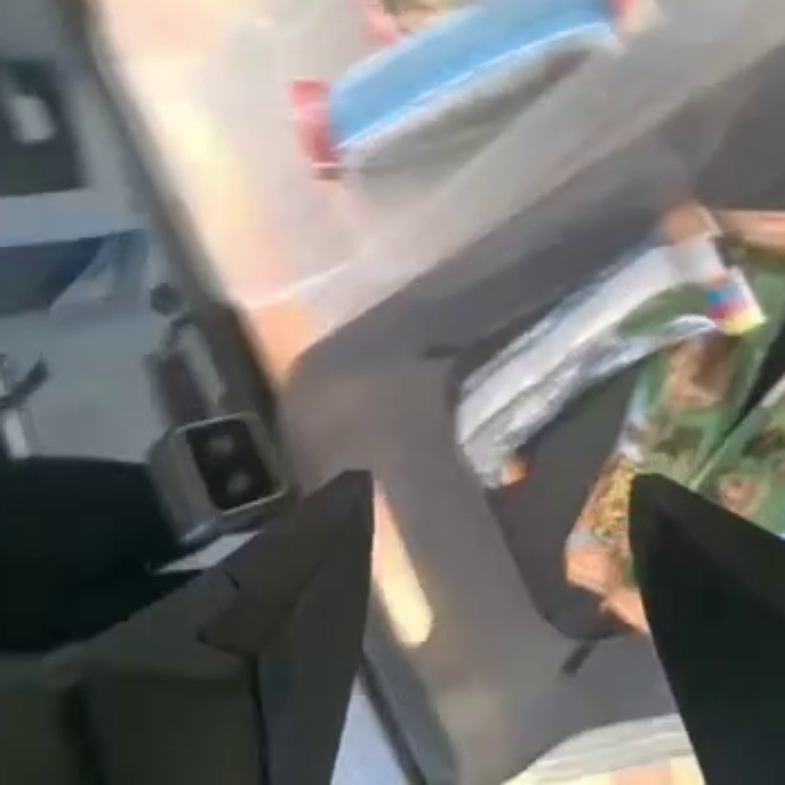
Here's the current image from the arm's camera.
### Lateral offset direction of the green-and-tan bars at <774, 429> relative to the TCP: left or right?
right

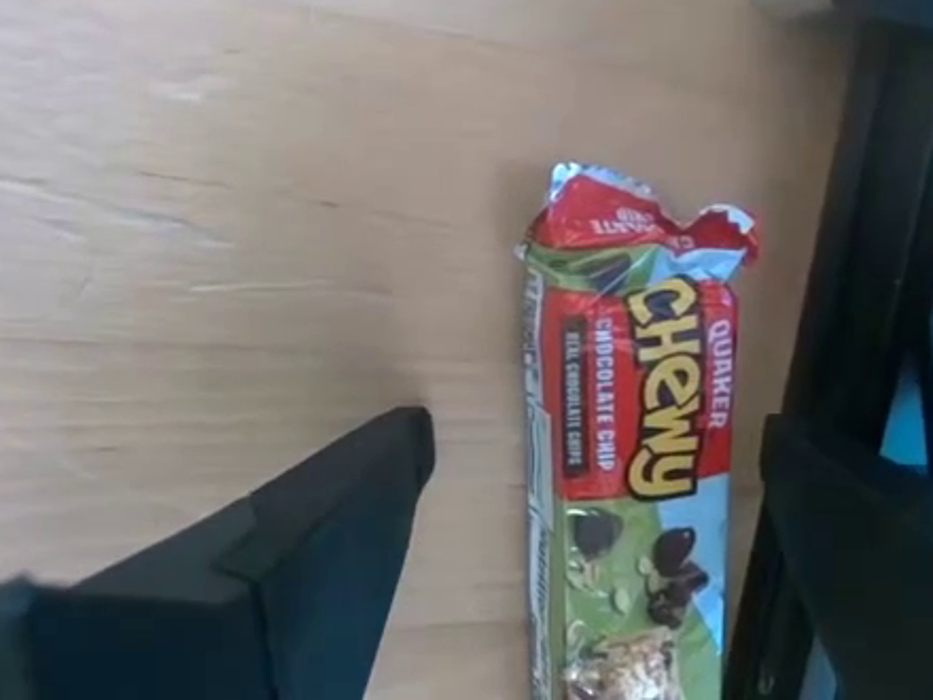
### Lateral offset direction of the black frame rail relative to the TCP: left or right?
right

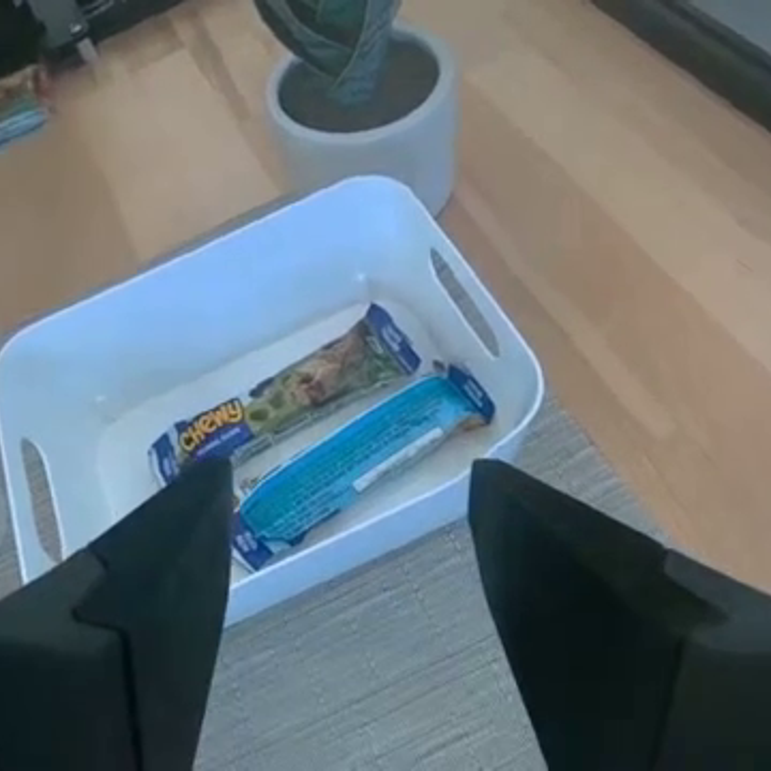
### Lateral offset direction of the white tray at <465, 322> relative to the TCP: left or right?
right

